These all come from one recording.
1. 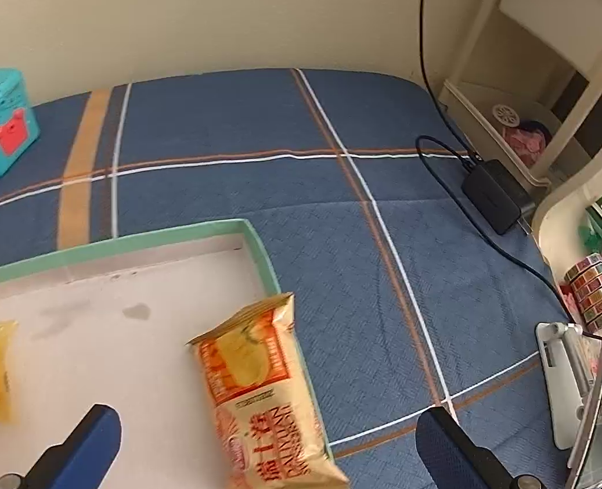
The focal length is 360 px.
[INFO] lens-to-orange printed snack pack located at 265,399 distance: 15cm
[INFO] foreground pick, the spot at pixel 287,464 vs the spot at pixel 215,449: the spot at pixel 287,464
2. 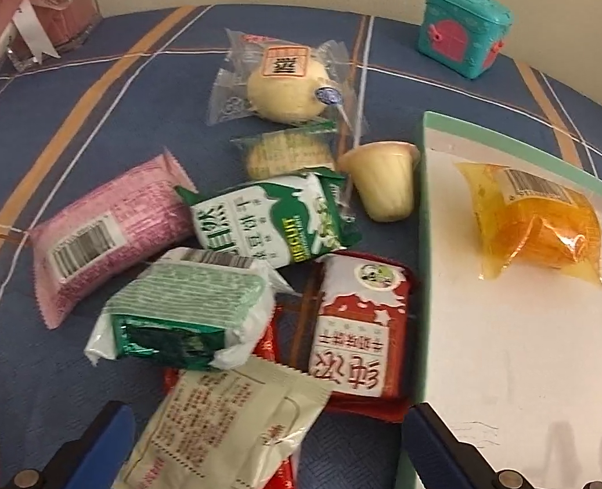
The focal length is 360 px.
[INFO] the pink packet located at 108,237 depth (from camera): 15cm
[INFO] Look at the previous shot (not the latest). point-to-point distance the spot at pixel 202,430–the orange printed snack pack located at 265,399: 5cm
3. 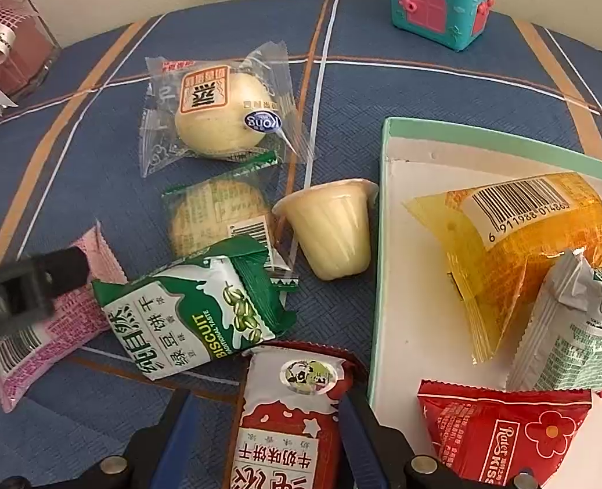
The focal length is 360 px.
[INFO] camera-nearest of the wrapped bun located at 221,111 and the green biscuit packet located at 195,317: the green biscuit packet
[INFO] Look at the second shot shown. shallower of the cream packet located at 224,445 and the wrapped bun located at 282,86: the cream packet
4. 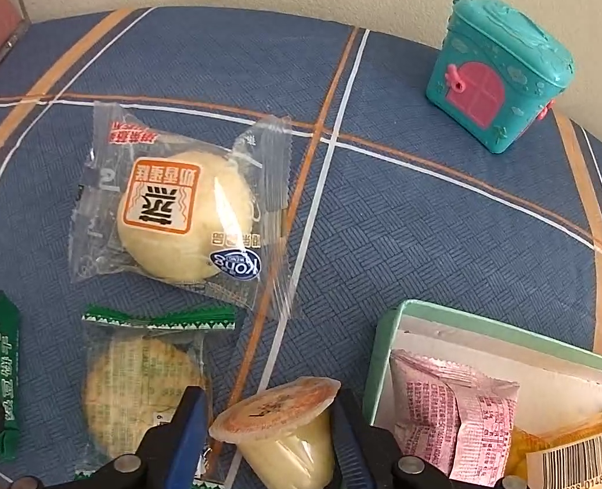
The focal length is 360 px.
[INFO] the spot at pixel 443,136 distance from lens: 21cm
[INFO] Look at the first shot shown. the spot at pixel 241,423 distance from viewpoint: 15cm
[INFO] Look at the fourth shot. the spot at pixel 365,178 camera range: 18cm
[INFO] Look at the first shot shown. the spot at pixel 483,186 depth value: 31cm
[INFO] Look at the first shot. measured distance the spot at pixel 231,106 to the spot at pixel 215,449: 30cm
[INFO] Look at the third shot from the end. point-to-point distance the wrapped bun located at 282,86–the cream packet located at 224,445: 20cm
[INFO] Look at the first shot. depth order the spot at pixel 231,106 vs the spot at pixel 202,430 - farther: the spot at pixel 231,106
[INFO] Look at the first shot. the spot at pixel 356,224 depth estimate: 27cm
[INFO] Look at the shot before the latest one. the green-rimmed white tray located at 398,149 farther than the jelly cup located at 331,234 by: 4cm
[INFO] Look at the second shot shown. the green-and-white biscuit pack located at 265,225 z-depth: 16cm
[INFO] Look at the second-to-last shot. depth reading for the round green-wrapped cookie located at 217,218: 17cm
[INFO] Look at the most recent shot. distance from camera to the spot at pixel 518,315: 16cm
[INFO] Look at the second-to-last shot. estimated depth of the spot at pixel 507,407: 10cm
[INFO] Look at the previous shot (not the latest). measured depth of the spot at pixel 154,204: 20cm
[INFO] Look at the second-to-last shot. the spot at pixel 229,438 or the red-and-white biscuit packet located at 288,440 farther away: the spot at pixel 229,438
